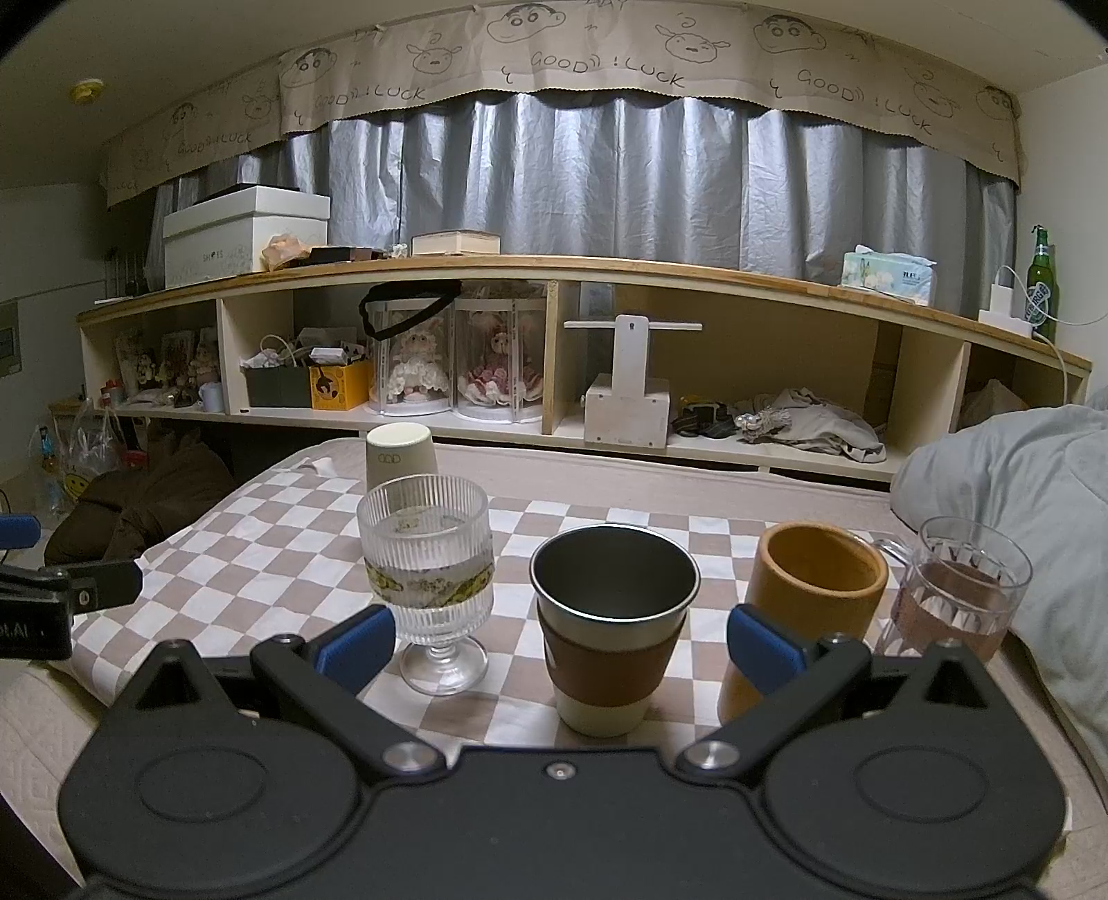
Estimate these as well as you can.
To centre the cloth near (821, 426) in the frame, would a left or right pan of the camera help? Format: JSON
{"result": "right"}
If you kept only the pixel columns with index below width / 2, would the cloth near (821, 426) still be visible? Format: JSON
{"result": "no"}
